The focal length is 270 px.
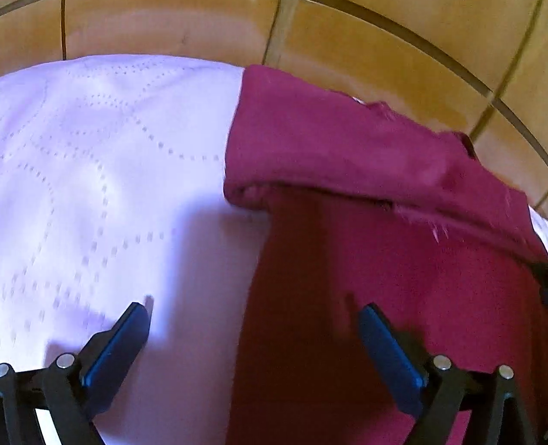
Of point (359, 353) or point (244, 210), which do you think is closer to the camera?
point (359, 353)

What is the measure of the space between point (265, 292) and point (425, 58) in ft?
1.289

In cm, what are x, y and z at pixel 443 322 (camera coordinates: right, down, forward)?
(11.2, 6.2, 13.8)

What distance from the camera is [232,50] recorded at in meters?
0.314

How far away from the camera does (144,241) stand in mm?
135

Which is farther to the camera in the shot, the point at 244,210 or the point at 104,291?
the point at 244,210

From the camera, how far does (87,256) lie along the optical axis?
11.7cm

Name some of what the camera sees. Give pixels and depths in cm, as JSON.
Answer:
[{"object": "bed", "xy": [59, 183], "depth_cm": 13.2}]

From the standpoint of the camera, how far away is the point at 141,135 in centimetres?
18.0

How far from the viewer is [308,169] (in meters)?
0.162

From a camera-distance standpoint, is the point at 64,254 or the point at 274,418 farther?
the point at 64,254

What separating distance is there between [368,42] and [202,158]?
295mm

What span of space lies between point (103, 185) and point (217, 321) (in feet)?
0.362

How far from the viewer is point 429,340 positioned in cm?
12.9

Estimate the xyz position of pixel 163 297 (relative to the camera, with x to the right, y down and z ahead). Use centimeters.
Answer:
(-5.5, 3.7, 12.0)

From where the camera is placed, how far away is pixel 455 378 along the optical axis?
0.187 ft

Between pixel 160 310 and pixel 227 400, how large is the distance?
0.054 meters

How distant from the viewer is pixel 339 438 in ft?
0.292
